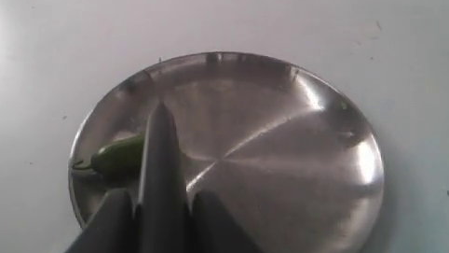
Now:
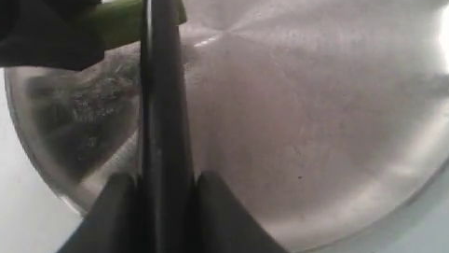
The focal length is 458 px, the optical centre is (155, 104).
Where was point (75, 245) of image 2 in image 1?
on the gripper
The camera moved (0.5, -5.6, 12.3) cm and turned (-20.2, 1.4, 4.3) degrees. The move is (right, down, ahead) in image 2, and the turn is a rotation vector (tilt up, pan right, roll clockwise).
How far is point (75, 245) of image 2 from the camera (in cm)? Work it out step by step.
Same point in image 1: it moves with the camera, so can't triangulate
Depth ~ 8.2 cm
